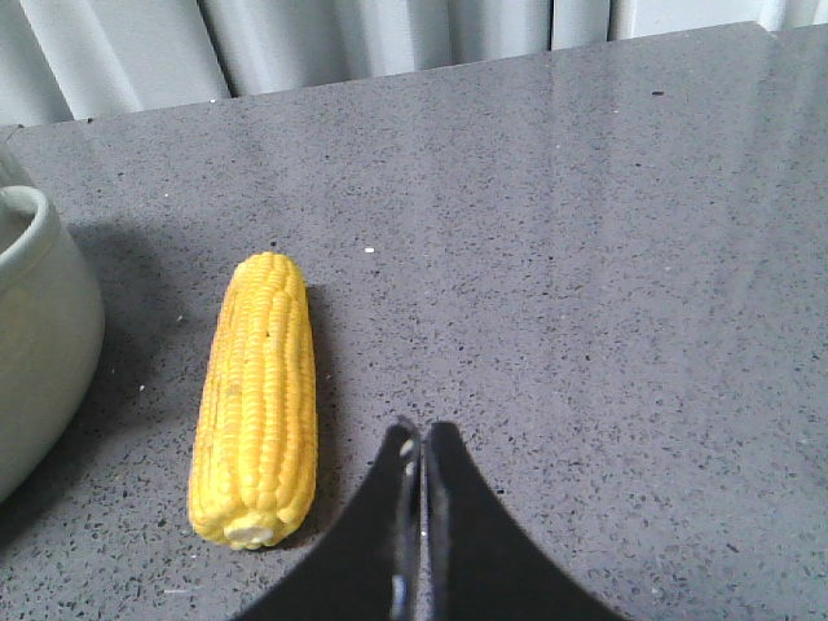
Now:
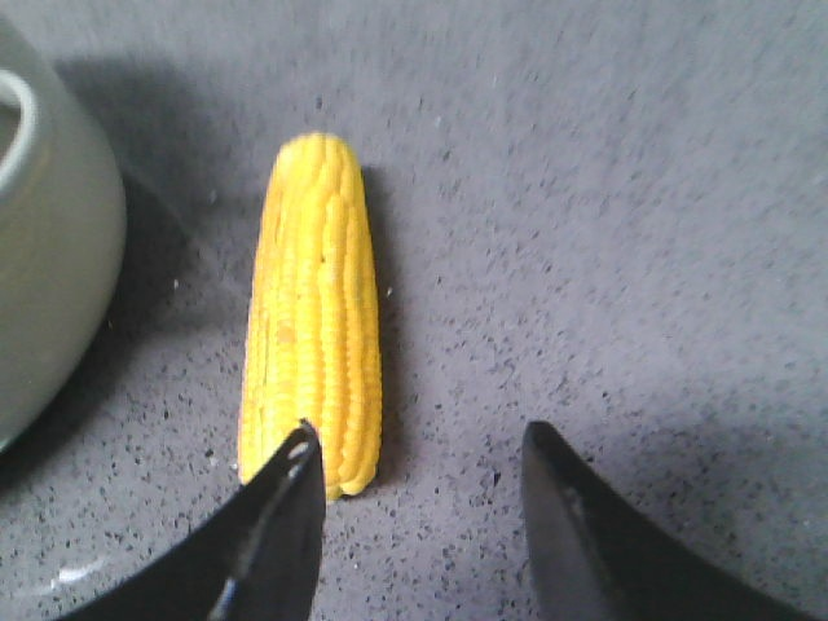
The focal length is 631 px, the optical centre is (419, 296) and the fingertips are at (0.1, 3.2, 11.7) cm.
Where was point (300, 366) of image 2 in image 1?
[244, 412]
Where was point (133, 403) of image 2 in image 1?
[96, 487]
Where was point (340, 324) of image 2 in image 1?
[281, 380]
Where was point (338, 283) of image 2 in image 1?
[280, 351]
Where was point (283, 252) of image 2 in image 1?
[235, 332]
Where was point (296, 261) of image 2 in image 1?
[246, 337]
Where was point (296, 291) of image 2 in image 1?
[244, 358]
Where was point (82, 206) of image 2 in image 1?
[69, 307]
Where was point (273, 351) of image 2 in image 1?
[222, 404]
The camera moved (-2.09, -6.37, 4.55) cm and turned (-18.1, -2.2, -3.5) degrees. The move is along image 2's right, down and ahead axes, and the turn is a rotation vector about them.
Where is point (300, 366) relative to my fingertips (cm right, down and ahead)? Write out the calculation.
In image 1: (244, 412)
Lens distortion: small
With the camera's turn undone = (244, 412) rotated by (18.1, 2.2, 3.5) degrees = (270, 201)
Shift in y = 201 − 366 = -165 px
Pixels from centre = 201 − 296 = -95 px
Depth = (focal length × move down − pixels from centre × move ahead) ÷ shift = (631 × (-6.37) − (-95) × 4.55) ÷ (-165) = (-4019.47 − (-432.25)) ÷ (-165) = -3587.22 ÷ (-165) = 21.7 cm
Right of the camera = (x − centre x) × depth ÷ focal length = (300 − 419) × 21.7 ÷ 631 = -4.1 cm
Down from the camera = (y − centre y) × depth ÷ focal length = (366 − 296) × 21.7 ÷ 631 = 2.4 cm
Offset = (right, down, depth) − fingertips = (-4.1, 2.4, 21.7) − (0.1, 3.2, 11.7) = (-4.2, -0.8, 10.0) cm
Between the fingers? no
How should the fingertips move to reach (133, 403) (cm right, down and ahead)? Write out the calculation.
In image 1: (96, 487)
Lens distortion: small
With the camera's turn undone = (96, 487) rotated by (18.1, 2.2, 3.5) degrees = (133, 263)
Shift in y = 263 − 403 = -140 px
Pixels from centre = 263 − 296 = -33 px
Depth = (focal length × move down − pixels from centre × move ahead) ÷ shift = (631 × (-6.37) − (-33) × 4.55) ÷ (-140) = (-4019.47 − (-150.15)) ÷ (-140) = -3869.32 ÷ (-140) = 27.6 cm
Right of the camera ≈ -12.3 cm
Down from the camera ≈ 4.6 cm
Offset = (right, down, depth) − fingertips = (-12.3, 4.6, 27.6) − (0.1, 3.2, 11.7) = (-12.4, 1.4, 15.9) cm
Between the fingers? no
